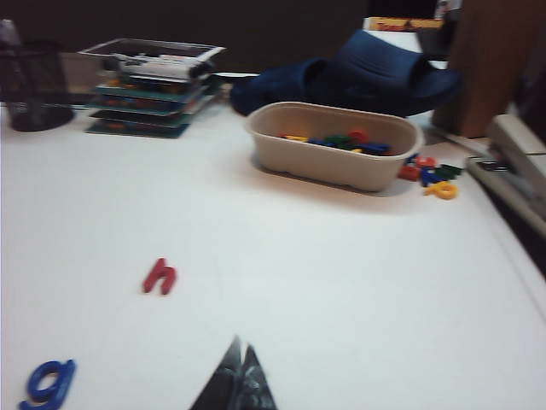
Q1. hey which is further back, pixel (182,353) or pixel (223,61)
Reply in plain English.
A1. The more distant is pixel (223,61).

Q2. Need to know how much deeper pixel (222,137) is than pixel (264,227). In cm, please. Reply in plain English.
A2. About 15.9 centimeters.

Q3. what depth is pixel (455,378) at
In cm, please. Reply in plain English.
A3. The camera is 23.5 centimeters from pixel (455,378).

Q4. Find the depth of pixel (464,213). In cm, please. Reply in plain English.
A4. Roughly 37.8 centimeters.

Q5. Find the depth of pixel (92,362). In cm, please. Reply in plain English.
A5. About 23.9 centimeters.

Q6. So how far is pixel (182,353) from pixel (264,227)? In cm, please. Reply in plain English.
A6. 13.9 centimeters

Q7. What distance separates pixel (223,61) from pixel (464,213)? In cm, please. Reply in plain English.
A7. My estimate is 47.9 centimeters.

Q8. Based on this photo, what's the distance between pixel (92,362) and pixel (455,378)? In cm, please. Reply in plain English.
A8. About 22.1 centimeters, straight-line.

